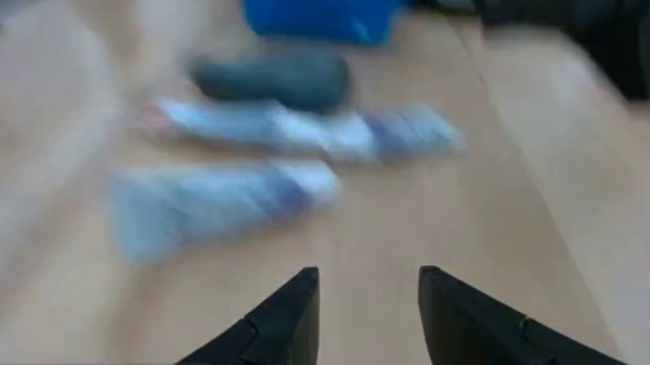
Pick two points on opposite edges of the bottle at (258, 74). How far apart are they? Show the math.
Actual size ≈ 10.9 cm
Opposite edges: (189, 70), (351, 81)
Apparent size = √((351 − 189)² + (81 − 70)²) = 162 px
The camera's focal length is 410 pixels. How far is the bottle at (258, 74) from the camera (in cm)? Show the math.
Distance = focal length × actual size ÷ apparent size = 410 × 10.9 ÷ 162 = 27.6 cm
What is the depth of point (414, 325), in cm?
16.4
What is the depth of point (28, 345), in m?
0.138
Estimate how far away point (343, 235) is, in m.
0.197
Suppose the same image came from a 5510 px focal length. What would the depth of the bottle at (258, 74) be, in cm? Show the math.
Distance = focal length × actual size ÷ apparent size = 5510 × 10.9 ÷ 162 = 370.7 cm
